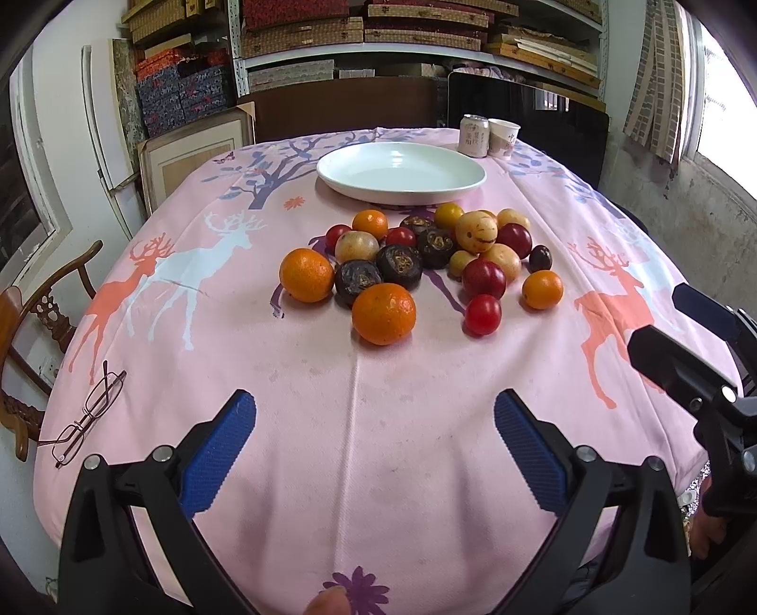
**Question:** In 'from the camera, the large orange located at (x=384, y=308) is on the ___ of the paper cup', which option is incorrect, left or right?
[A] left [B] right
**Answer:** B

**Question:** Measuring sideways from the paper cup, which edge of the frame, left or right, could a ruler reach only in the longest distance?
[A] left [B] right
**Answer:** A

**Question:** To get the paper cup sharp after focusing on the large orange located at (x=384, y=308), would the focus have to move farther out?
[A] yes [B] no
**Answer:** A

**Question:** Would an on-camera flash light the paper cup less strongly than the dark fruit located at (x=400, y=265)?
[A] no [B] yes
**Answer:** B

